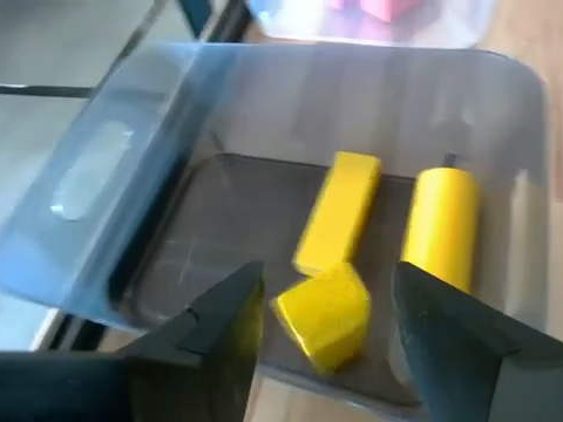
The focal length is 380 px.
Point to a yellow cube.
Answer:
(324,315)

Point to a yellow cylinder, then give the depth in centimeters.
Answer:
[441, 229], 16.6 centimeters

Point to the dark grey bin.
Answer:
(514, 140)

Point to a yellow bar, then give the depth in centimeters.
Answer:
(339,213), 19.4 centimeters

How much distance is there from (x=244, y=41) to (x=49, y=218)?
218 mm

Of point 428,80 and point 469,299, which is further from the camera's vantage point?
point 428,80

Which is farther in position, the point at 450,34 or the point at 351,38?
the point at 351,38

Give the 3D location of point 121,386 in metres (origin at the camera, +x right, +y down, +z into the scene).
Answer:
(-0.015, 0.016, 0.035)

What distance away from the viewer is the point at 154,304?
0.212 m

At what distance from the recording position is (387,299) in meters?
0.181

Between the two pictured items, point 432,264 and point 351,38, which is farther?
point 351,38

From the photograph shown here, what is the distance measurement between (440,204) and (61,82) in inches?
91.14

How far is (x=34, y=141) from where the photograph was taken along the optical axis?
5.948ft

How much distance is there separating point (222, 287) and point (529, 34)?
280 mm

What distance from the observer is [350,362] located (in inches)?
6.75

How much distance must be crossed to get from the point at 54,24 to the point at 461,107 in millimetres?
2880

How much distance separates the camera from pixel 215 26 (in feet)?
1.042

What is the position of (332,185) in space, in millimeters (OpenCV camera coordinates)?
(28, -13, 203)

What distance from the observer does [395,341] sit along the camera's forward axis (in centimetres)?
17.1

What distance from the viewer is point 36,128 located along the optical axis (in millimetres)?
1858

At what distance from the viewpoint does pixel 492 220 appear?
0.176 m
